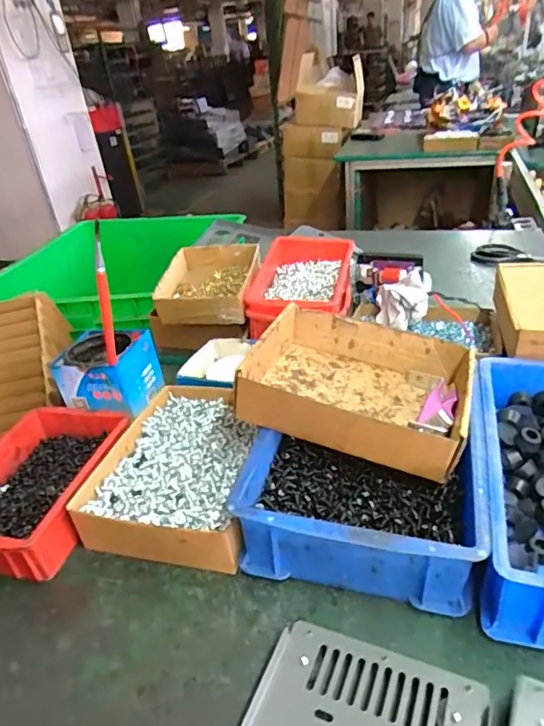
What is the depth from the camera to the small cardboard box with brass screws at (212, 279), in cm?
79.5
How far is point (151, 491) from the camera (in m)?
0.518
